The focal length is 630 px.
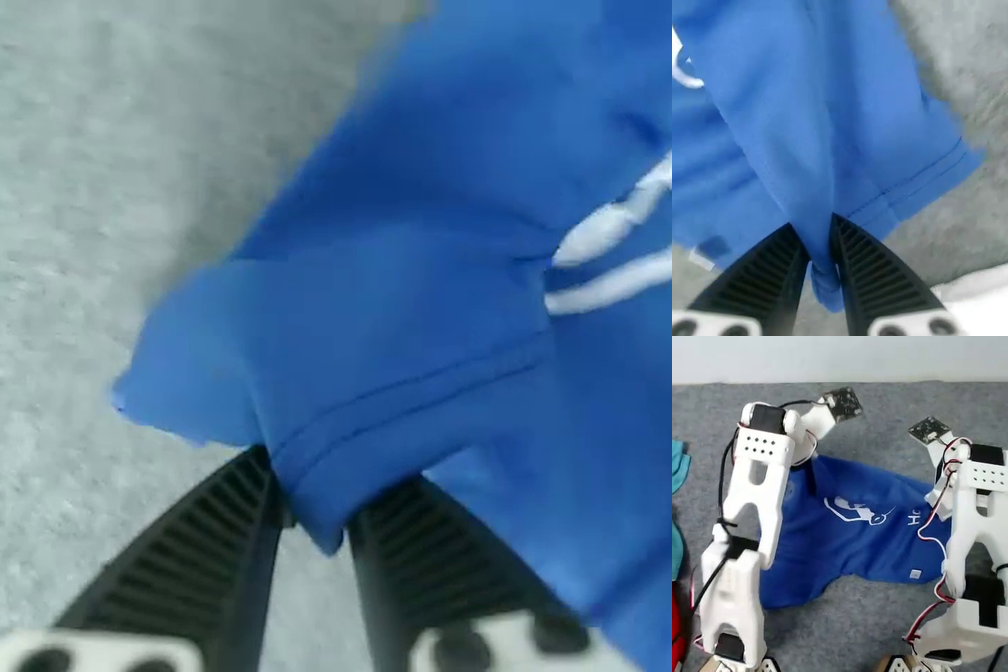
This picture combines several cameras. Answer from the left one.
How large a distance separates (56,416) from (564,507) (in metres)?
0.206

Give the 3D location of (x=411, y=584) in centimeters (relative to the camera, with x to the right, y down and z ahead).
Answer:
(1.1, 3.5, 8.9)

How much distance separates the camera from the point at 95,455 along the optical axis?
10.61 inches

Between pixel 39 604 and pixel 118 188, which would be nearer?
pixel 118 188

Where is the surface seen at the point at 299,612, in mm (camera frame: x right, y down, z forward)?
(-14, 111, 255)

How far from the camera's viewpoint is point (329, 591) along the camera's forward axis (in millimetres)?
249

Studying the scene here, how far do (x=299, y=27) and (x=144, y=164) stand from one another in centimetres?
7.6

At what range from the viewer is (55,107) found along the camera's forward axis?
247 mm

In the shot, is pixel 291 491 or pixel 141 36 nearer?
pixel 291 491

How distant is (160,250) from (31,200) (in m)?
0.060

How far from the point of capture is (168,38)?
0.229 metres

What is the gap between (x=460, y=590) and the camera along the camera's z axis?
0.281ft

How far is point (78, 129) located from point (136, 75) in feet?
0.107

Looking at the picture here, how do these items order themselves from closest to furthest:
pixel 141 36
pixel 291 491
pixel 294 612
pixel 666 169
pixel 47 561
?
pixel 291 491
pixel 666 169
pixel 141 36
pixel 294 612
pixel 47 561

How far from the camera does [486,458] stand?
182mm

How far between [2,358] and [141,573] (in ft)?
0.717

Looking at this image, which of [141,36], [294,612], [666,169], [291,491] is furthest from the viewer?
[294,612]

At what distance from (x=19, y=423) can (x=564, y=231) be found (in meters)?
0.234

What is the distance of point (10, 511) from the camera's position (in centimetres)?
28.8

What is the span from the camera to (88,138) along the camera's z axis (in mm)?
245

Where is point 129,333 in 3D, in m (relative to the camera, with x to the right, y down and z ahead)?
(-0.082, -0.001, 0.255)

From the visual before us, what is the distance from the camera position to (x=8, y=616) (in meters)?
0.299
